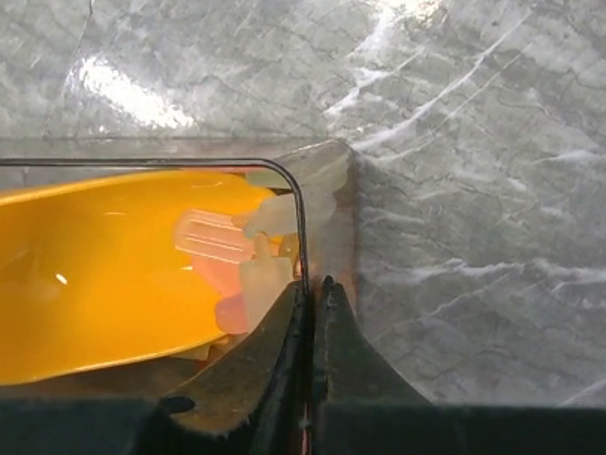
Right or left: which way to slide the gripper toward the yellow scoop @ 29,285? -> left
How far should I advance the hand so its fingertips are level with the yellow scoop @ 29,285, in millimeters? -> 24 millimeters
